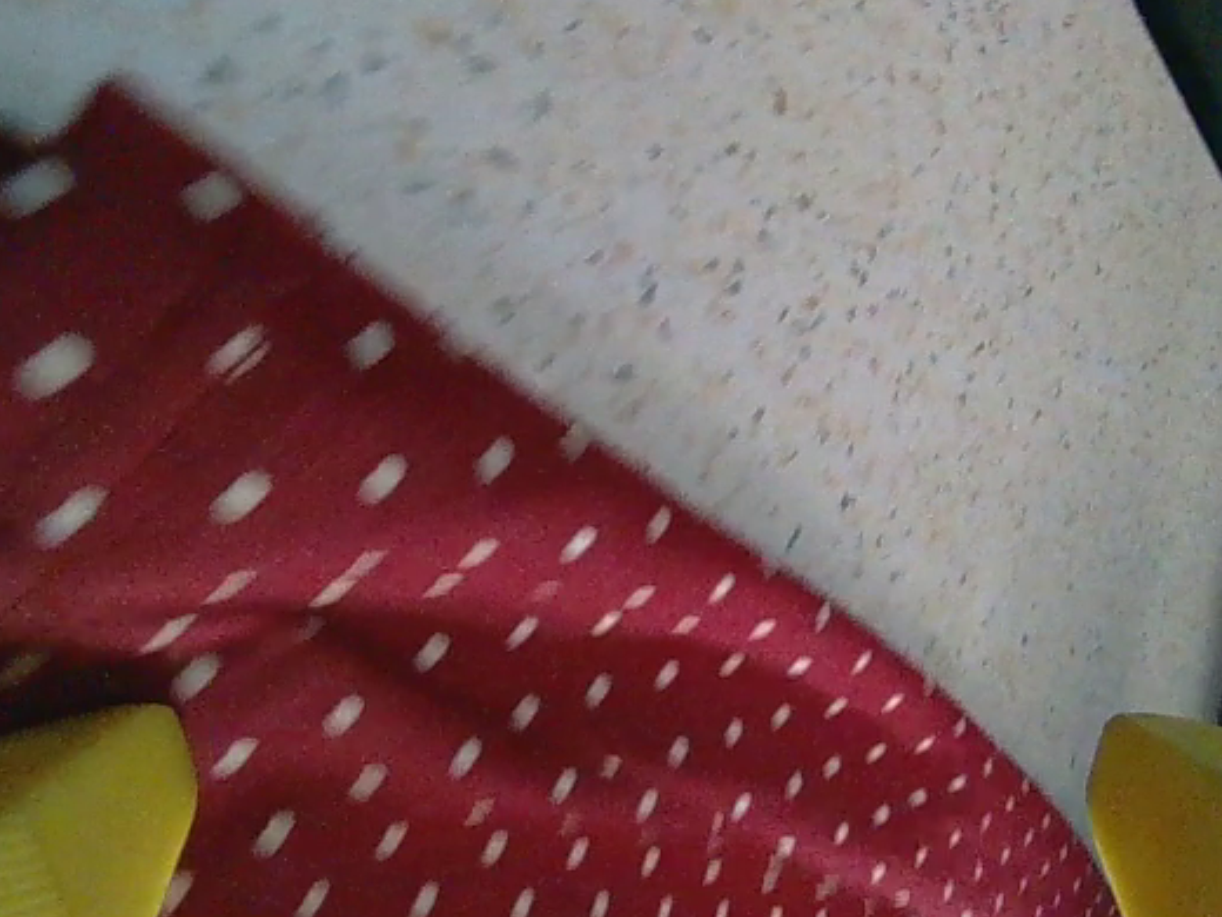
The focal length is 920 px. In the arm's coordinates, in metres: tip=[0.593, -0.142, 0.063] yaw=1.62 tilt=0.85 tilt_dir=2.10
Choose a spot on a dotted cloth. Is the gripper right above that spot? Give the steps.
Dotted cloth: pixel (525, 737)
Spot straight below the gripper: (456, 672)
Offset right in the image ~ 0.010 m
Offset up in the image ~ -0.013 m
Image right, in the arm's axes = (cos(yaw), sin(yaw)) = (cos(1.62), sin(1.62)) = (-0.049, 0.999)
Image up, in the arm's axes = (-sin(yaw), cos(yaw)) = (-0.999, -0.049)
Move = offset right * image right + offset up * image up = 0.010 * (-0.049, 0.999) + (-0.013) * (-0.999, -0.049) = (0.012, 0.011) m
Target = tip + move = (0.593, -0.142) + (0.012, 0.011) = (0.605, -0.131) m
Length of the move = sqrt(0.012**2 + 0.011**2) = 0.016 m
Lined up (within 0.02 m)? 0.016 < 0.02, so yes
